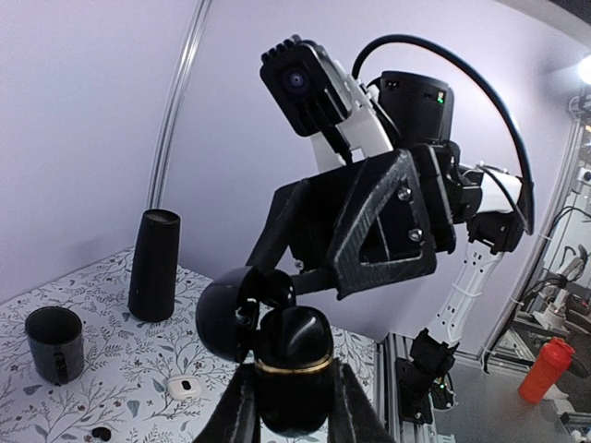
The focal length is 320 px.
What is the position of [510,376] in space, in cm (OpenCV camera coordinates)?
(60.1, 43.8, 65.1)

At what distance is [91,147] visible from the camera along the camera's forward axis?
0.569 metres

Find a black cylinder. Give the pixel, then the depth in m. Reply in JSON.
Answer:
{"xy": [153, 269], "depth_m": 0.528}

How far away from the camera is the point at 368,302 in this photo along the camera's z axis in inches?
30.26

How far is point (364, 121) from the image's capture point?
17.9cm

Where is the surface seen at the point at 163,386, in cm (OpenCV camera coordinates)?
(-20.3, 26.7, 42.1)

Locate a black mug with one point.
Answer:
[54,343]

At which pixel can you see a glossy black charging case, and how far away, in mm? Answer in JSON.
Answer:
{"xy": [294, 370], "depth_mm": 71}

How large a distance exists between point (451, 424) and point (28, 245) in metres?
0.894

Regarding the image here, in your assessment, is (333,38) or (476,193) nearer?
(476,193)

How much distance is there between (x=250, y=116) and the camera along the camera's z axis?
29.58 inches

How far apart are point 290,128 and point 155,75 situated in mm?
371

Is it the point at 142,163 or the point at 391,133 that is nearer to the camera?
the point at 391,133

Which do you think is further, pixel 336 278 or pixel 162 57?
pixel 162 57

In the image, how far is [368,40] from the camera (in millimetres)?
649

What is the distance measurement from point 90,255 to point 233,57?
61.3 centimetres

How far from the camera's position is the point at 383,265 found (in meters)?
0.127

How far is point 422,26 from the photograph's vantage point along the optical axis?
2.004 feet

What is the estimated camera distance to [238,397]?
2.72 inches

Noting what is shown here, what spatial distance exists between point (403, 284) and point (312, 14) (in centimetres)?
71.0
